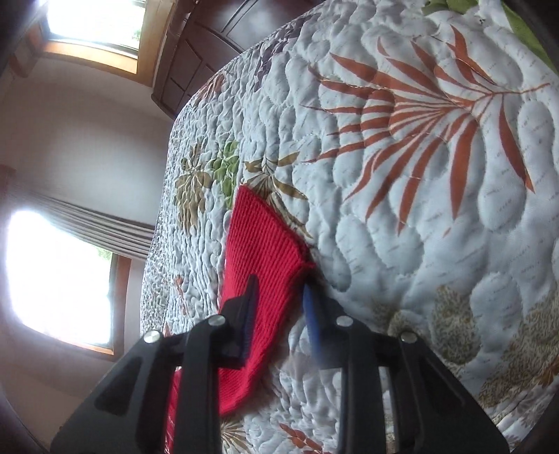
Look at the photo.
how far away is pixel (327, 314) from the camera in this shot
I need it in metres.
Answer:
I'd say 0.077 m.
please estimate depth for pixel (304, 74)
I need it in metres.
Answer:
About 0.114 m from the camera.
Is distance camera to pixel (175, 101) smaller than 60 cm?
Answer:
No
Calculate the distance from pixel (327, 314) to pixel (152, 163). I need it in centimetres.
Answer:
roughly 206.9 cm
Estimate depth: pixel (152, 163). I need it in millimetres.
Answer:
It's about 1641 mm away.
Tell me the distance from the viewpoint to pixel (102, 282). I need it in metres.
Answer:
1.584 m, roughly.
